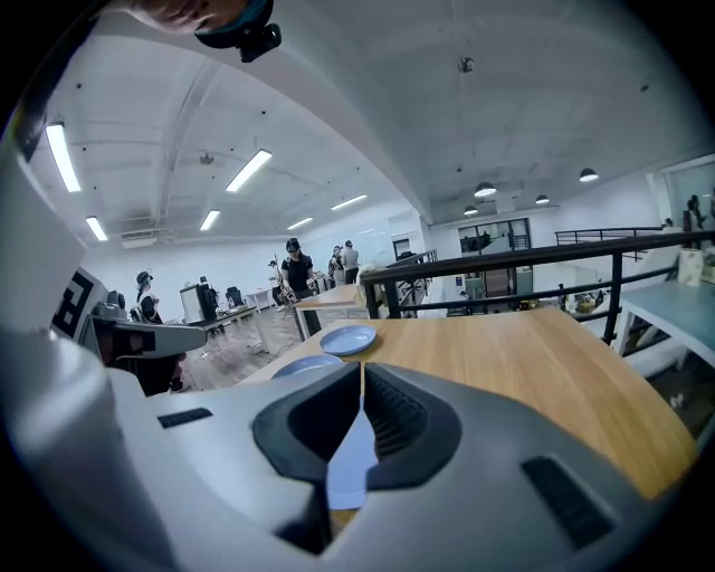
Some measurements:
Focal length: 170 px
Weighing the point at (437, 170) against the point at (387, 284) for camera distance, the nearer is the point at (387, 284).
The point at (489, 275) has a depth from the camera of 5.57 m.
The distance from the point at (489, 275) to the point at (437, 170) is 4.29 m.
The depth of the point at (232, 335) is 3.33 m.
Comparing how far the point at (368, 322) and the point at (228, 288) are from the camera, the nearer is the point at (368, 322).
The direct distance between the point at (278, 314) and the point at (228, 288) works out to 2.01 m.
